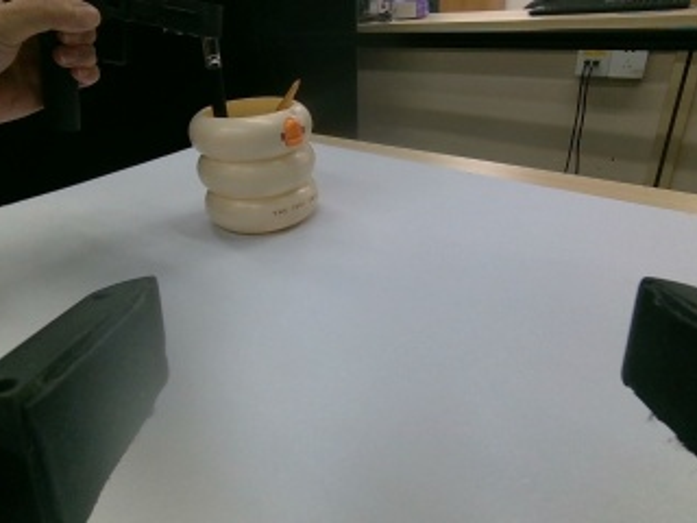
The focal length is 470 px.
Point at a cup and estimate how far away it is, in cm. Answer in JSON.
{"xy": [255, 162], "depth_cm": 37.7}
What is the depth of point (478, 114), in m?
1.570
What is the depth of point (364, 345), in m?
0.275
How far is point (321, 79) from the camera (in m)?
1.387
